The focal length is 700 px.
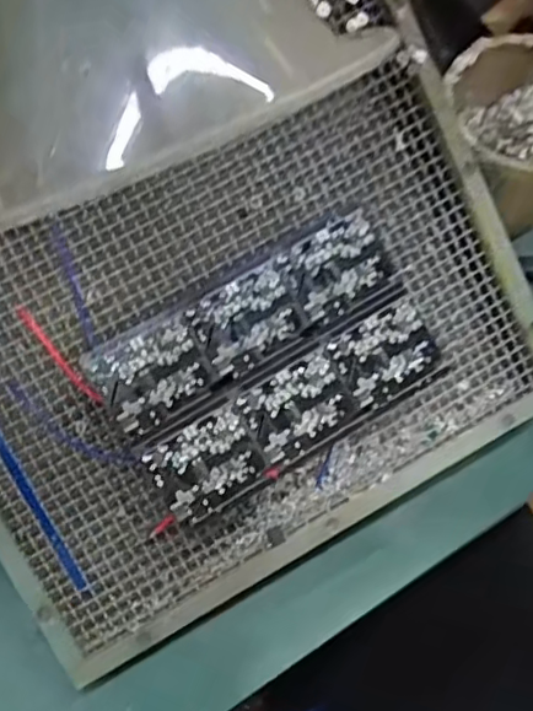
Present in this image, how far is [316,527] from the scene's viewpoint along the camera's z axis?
1.155ft

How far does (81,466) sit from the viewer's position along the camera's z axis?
321 millimetres

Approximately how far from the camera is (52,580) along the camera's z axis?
30.2 cm

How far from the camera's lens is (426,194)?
404mm

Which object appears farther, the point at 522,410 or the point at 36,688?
the point at 522,410

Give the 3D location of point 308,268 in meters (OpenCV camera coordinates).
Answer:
(0.016, -0.036, 0.360)

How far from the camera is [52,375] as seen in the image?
0.323 m

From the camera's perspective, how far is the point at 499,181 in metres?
0.428

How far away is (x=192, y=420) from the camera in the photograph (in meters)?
0.320

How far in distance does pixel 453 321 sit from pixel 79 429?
0.200 m

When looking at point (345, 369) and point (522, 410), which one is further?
point (522, 410)

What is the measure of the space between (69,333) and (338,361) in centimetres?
12.7

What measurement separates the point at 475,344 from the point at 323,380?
0.096m

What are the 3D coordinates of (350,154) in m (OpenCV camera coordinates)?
(0.035, -0.090, 0.393)

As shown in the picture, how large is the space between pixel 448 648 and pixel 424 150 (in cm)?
40.5

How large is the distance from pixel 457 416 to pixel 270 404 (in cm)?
11.4

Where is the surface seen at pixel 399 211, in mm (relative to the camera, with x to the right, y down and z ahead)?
(61, -64, 399)

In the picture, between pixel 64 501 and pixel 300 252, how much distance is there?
0.523 ft

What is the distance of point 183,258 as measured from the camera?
14.06 inches

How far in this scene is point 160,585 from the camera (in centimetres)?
32.1

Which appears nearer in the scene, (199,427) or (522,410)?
(199,427)
